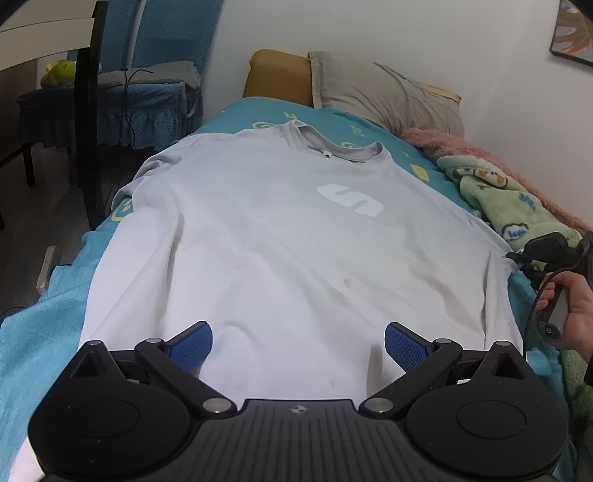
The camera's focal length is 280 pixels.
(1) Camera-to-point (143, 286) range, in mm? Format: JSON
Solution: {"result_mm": 161}
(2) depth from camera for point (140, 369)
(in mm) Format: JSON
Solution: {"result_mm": 81}
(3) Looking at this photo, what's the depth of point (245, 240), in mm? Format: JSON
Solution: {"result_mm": 227}
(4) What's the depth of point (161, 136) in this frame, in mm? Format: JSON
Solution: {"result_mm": 745}
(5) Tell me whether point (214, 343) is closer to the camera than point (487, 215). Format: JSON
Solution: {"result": true}
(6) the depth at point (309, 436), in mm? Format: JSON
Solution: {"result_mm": 49}
